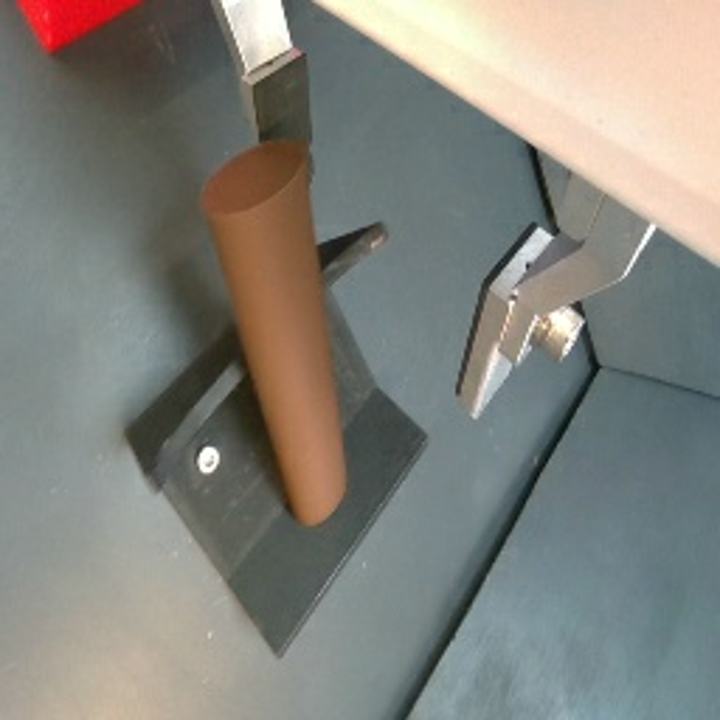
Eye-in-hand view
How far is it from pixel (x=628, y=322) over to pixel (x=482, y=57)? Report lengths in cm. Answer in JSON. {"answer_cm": 37.9}
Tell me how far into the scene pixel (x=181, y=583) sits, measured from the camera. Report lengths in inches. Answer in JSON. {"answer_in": 8.7}
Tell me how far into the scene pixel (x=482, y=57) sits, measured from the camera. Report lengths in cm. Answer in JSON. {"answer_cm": 7.7}
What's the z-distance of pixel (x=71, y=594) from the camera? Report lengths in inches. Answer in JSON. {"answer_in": 7.7}
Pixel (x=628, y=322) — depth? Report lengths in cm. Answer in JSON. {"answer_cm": 38.5}
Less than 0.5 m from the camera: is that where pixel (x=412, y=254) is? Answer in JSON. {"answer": true}
